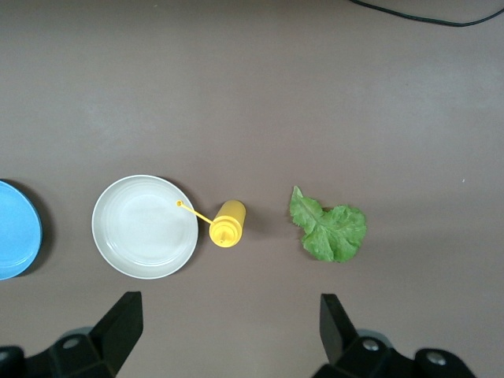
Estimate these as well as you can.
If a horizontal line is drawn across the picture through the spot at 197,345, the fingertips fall above it.
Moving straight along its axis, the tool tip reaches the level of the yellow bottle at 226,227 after 26.5 cm.
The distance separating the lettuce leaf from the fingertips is 43.4 cm.
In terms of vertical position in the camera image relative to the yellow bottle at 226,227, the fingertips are further down.
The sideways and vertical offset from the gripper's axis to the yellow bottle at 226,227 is 2.6 cm to the left and 2.4 cm down.
